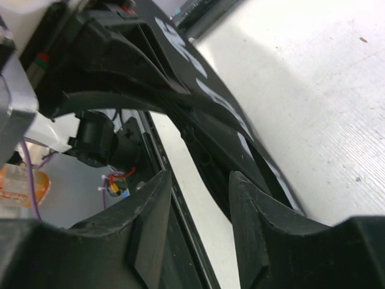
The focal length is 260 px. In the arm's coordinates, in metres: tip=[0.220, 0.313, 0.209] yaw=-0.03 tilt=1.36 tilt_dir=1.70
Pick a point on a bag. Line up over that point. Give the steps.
Bag: pixel (210, 102)
Where the gripper would land: (307, 222)
Offset right in the image: about -0.015 m
Offset up in the image: about 0.074 m
Image right, in the arm's axes = (cos(yaw), sin(yaw)) = (cos(-0.03), sin(-0.03)) = (1.000, -0.030)
Image up, in the arm's axes = (-sin(yaw), cos(yaw)) = (0.030, 1.000)
Move = offset right * image right + offset up * image up = -0.015 * (1.000, -0.030) + 0.074 * (0.030, 1.000) = (-0.013, 0.074) m
New position = tip + move = (0.220, 0.313) + (-0.013, 0.074) = (0.207, 0.387) m
Length of the move = sqrt((-0.013)^2 + 0.074^2) = 0.075 m
Lined up to begin with (within 0.02 m)? 0.075 >= 0.02, so no
